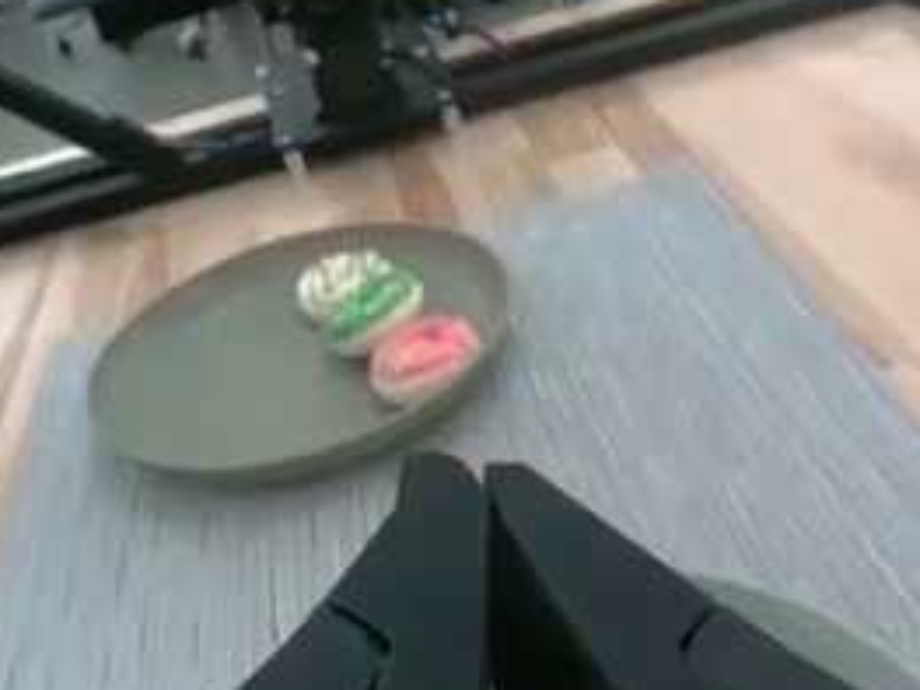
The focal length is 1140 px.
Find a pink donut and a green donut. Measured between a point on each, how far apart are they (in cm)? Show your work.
Pink donut: pixel (425, 355), depth ≈ 46.9 cm
Green donut: pixel (379, 302), depth ≈ 51.0 cm
Offset in the image plane ≈ 2.9 cm
Depth offset = 51.0 - 46.9 = 4.1 cm
Distance = √(offset in the image plane² + depth offset²) = √(2.9² + 4.1²) = 5.0 cm
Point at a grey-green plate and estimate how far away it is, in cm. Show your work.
Pixel: (232, 404)
Opposite edges: (94, 409), (508, 305)
Size in the image = √((508 - 94)² + (409 - 305)²) = 427 px
Physical size ≈ 18.8 cm
Distance from the camera = focal length · physical size / size in the image = 1140 · 18.8 / 427 = 50.2 cm
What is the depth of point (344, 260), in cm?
55.5
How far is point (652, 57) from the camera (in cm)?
75.5
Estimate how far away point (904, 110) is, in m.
0.608
